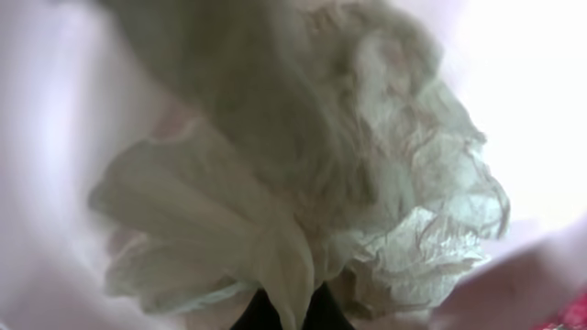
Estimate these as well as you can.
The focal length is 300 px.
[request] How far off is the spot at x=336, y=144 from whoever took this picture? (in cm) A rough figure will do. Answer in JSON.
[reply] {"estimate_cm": 8}
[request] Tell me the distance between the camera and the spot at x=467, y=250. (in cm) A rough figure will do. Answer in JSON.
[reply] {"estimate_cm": 10}
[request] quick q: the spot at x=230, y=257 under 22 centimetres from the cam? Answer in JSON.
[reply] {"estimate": true}
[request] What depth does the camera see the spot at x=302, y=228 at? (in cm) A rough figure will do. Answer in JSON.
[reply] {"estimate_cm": 9}
